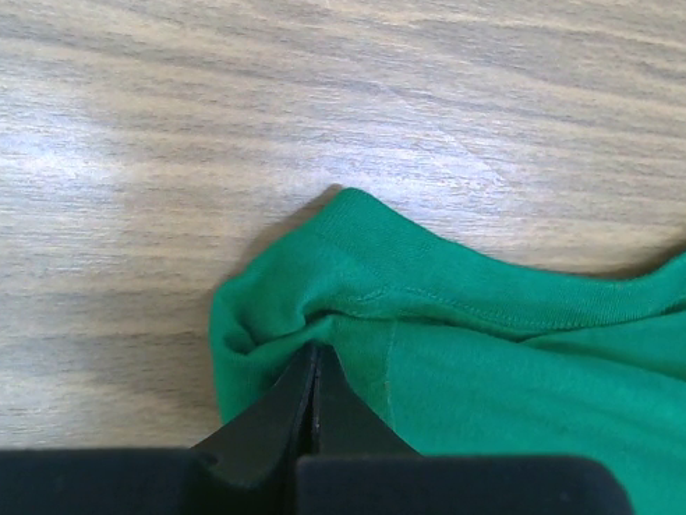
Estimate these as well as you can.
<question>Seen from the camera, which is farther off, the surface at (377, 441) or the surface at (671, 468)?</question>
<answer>The surface at (671, 468) sits farther back.</answer>
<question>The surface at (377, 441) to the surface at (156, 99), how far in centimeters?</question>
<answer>Best guess: 9.6 cm.</answer>
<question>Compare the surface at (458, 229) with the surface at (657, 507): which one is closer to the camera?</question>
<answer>It's the surface at (458, 229).</answer>
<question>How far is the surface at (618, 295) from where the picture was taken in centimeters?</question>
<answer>I'd say 17.7 cm.</answer>
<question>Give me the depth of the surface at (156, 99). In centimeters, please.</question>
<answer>Roughly 13.2 cm from the viewpoint.</answer>
